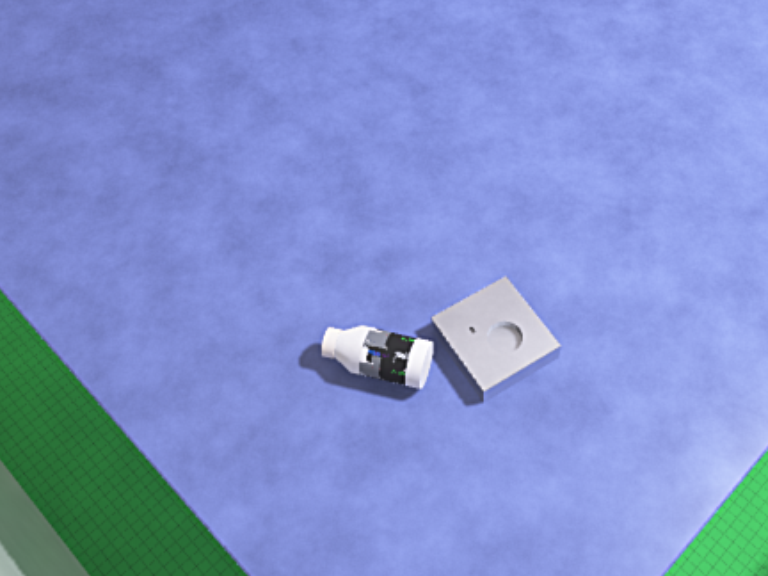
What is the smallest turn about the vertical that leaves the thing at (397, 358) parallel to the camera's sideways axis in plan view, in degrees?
18 degrees
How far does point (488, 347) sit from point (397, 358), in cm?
9.5 cm
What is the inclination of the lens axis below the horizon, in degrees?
58 degrees
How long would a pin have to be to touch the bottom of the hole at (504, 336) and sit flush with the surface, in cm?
1.0 cm
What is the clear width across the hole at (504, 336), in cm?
3.7 cm
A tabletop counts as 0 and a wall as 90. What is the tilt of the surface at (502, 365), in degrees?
1 degree
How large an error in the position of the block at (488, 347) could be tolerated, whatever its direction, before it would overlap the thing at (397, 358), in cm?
1.4 cm
